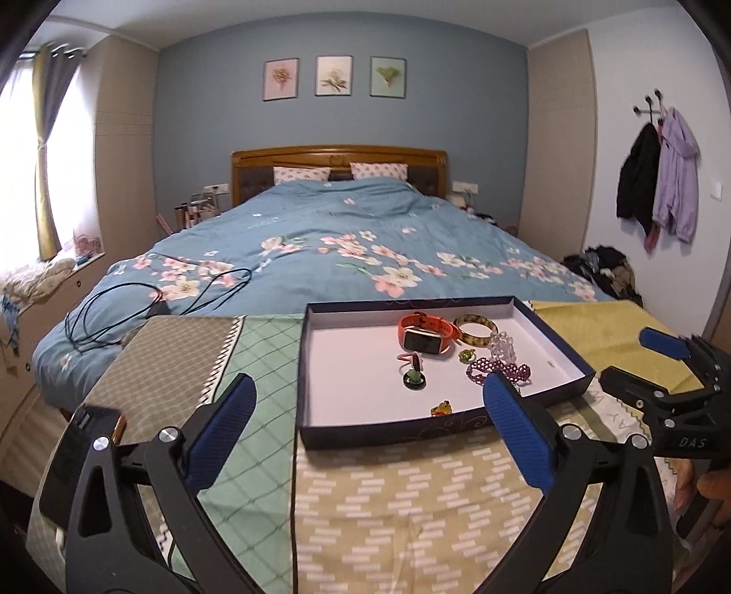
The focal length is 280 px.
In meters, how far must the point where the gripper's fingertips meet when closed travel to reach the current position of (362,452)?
0.106

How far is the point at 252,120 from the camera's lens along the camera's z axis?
1.893m

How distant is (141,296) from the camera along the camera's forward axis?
1.828ft

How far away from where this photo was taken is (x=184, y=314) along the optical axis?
1.756 feet

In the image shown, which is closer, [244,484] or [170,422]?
[244,484]

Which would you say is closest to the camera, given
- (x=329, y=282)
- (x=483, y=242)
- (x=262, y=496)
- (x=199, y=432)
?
(x=199, y=432)

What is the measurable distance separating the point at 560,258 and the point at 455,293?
1898 millimetres

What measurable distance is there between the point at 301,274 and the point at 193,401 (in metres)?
0.416

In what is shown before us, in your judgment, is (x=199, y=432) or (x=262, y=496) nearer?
(x=199, y=432)

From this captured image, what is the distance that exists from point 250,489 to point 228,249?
37.11 inches

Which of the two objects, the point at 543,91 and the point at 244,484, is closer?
the point at 244,484

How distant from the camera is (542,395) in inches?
8.12

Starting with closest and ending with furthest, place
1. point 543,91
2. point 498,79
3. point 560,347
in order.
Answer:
point 560,347
point 543,91
point 498,79

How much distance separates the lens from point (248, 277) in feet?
2.305

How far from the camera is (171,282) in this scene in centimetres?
67.3

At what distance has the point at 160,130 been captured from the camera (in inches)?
69.65

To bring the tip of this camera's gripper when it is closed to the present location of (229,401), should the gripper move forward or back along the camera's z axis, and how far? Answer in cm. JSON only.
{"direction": "back", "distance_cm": 4.8}

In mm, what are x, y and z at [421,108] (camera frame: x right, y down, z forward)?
(442, -1561, 1957)

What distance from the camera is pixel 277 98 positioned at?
6.015ft

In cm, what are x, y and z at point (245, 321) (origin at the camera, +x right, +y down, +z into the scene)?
(-16.1, 3.6, 34.4)

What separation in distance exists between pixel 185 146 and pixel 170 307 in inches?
89.27

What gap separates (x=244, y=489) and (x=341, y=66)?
8.446 feet

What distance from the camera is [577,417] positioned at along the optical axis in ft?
0.671

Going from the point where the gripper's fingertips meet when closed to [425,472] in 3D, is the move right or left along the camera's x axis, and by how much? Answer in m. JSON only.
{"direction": "right", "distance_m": 0.042}

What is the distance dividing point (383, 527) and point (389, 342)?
0.211m

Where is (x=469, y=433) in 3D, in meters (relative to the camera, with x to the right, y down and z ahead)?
(0.085, 0.118, 0.206)

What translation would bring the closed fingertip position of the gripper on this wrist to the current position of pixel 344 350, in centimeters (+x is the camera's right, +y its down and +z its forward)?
(-2.7, 2.7, 17.6)
